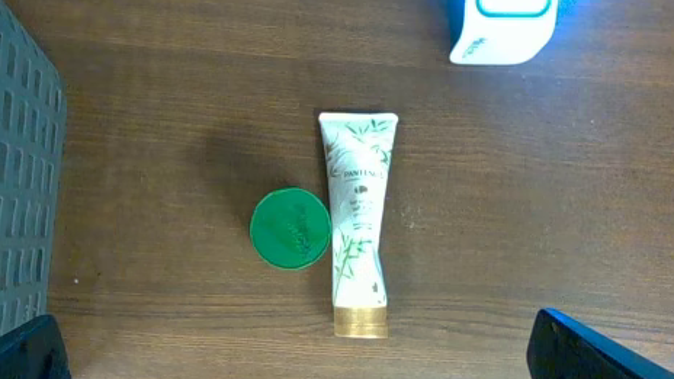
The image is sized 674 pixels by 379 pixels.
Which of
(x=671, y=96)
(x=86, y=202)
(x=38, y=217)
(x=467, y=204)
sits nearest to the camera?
(x=38, y=217)

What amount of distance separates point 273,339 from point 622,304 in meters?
0.351

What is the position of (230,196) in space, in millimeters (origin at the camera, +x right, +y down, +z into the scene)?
(-106, 7, 459)

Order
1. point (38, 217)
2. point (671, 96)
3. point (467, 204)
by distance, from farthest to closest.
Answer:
point (671, 96), point (467, 204), point (38, 217)

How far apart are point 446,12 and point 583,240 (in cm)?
27.7

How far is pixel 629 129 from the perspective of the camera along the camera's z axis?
52.3 centimetres

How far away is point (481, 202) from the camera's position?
1.614 ft

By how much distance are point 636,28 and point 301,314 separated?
0.481 meters

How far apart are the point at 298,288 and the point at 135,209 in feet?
0.575

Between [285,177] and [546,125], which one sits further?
[546,125]

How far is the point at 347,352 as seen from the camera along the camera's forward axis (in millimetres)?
457

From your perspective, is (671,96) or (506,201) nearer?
(506,201)

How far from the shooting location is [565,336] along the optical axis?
89 millimetres

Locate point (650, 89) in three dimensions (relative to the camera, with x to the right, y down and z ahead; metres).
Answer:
(0.340, -0.110, 0.532)

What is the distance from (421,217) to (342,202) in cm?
9.3

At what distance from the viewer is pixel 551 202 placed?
0.502 meters

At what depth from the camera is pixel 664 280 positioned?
507 millimetres

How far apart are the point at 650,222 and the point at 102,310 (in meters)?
0.556

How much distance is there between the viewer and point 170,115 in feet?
1.511

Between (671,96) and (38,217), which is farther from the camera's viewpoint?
(671,96)

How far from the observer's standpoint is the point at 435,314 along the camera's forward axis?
1.549 feet

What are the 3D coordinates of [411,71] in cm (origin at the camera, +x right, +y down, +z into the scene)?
(7.8, -12.4, 49.9)

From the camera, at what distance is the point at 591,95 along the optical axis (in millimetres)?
522
